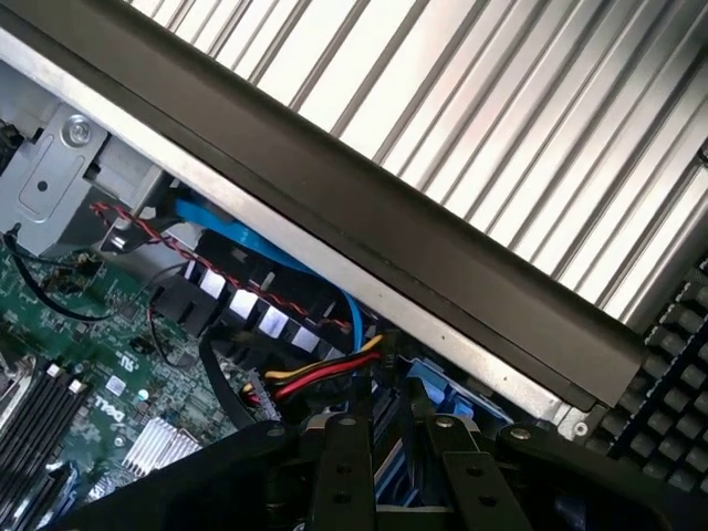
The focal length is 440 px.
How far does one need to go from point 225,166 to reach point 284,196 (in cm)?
2.7

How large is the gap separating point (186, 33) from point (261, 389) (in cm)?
32.6

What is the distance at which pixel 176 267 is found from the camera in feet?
1.004

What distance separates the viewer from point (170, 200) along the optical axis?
20.0 cm

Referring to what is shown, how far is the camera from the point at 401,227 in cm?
16.6

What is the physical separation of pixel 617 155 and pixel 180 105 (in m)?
0.316

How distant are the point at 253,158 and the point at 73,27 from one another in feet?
0.304

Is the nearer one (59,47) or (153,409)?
(59,47)

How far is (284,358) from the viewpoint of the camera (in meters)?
0.241

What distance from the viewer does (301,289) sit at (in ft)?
0.771

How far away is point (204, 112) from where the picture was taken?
0.561 feet

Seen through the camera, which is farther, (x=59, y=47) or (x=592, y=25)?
(x=592, y=25)

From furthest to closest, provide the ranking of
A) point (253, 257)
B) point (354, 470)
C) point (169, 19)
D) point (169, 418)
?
1. point (169, 19)
2. point (169, 418)
3. point (253, 257)
4. point (354, 470)

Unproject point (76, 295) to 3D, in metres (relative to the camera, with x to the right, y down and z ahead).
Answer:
(-0.215, 0.020, 0.335)

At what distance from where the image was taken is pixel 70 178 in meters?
0.248

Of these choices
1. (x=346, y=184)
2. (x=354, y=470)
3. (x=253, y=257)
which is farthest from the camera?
(x=253, y=257)

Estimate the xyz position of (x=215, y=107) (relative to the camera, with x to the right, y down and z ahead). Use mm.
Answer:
(-55, -64, 171)

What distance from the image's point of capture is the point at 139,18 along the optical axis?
180 mm

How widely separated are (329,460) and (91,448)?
33.1cm

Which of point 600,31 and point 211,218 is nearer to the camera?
point 211,218

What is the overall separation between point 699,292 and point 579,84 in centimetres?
17.4

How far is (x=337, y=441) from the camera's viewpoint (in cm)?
9.7

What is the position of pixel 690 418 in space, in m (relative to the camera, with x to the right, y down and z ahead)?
(0.230, 0.101, 0.294)
